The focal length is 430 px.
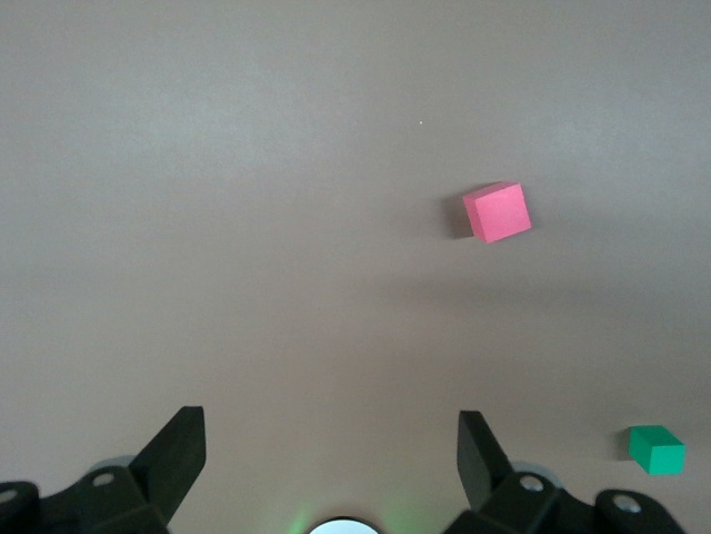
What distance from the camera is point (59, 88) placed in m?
0.556

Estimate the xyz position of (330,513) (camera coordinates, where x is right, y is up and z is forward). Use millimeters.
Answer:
(-48, -403, 715)

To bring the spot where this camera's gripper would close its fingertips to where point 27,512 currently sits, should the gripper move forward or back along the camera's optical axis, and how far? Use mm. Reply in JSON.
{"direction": "back", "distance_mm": 69}

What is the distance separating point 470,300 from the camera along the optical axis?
0.627 metres

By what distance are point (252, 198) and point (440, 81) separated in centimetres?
29.3

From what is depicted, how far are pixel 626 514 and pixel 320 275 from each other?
53.9cm

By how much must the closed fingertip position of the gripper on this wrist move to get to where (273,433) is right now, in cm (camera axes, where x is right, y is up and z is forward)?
(-12.4, -19.3, 51.4)

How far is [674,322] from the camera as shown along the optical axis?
636 mm

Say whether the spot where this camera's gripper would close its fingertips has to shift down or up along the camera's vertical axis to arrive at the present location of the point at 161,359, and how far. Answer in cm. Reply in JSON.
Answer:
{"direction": "down", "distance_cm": 7.1}

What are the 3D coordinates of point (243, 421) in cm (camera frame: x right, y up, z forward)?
(-18.1, -23.4, 67.3)

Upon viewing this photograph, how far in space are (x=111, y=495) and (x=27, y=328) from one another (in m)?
0.694

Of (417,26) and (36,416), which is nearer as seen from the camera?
(417,26)

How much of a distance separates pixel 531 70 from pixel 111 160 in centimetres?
56.9

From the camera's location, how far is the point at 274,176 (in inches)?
22.99

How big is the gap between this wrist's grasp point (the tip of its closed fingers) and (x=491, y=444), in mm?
64

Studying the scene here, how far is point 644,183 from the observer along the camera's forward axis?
58.7 centimetres

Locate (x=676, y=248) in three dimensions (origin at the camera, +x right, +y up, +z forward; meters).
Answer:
(0.453, 0.033, 0.609)

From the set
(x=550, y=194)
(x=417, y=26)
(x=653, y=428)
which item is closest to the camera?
(x=417, y=26)

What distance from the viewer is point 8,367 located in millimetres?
650

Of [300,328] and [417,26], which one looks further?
[300,328]

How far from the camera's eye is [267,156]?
1.894 ft

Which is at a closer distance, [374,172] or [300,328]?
[374,172]

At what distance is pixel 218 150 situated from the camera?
1.888 ft

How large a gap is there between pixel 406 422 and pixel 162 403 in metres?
0.380

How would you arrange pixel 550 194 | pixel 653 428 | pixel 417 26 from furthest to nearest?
1. pixel 653 428
2. pixel 550 194
3. pixel 417 26

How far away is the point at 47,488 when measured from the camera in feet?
2.305

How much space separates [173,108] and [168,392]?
0.415 m
